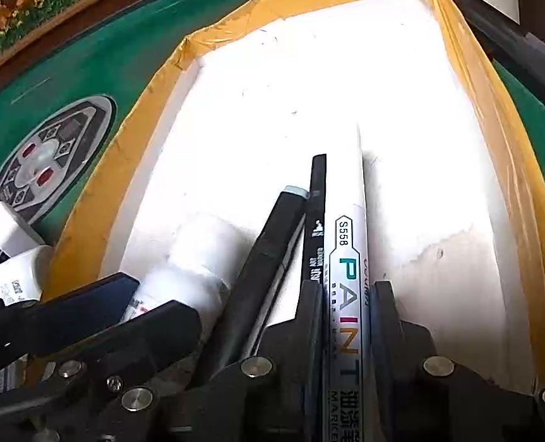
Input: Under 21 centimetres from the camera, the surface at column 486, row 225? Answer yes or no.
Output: yes
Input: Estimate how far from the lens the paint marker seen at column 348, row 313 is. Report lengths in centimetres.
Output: 11.6 centimetres
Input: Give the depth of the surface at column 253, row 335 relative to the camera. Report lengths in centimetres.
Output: 14.2 centimetres
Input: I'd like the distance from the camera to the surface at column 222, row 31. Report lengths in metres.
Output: 0.256 metres
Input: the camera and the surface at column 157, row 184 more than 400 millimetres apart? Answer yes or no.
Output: no
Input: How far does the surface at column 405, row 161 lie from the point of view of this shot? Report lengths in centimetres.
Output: 17.1 centimetres
